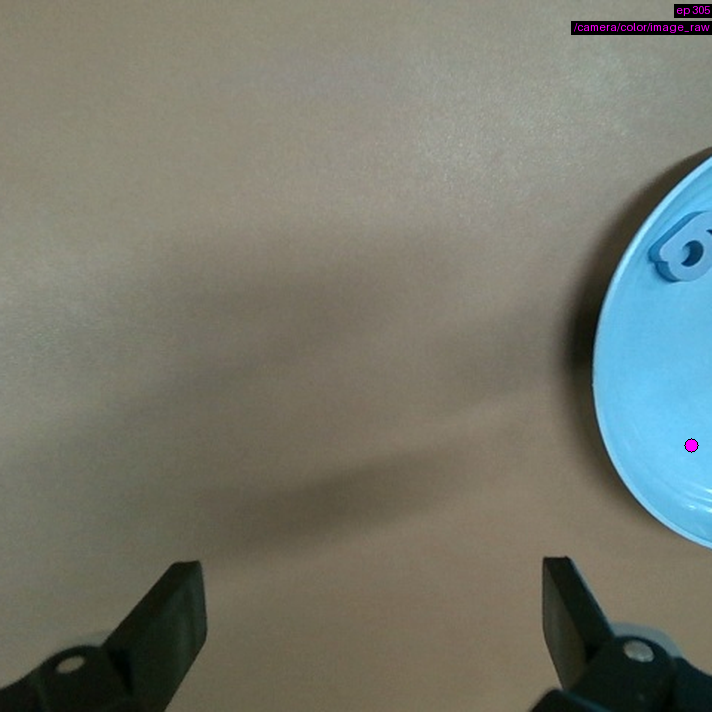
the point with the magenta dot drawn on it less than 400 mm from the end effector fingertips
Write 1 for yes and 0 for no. 1
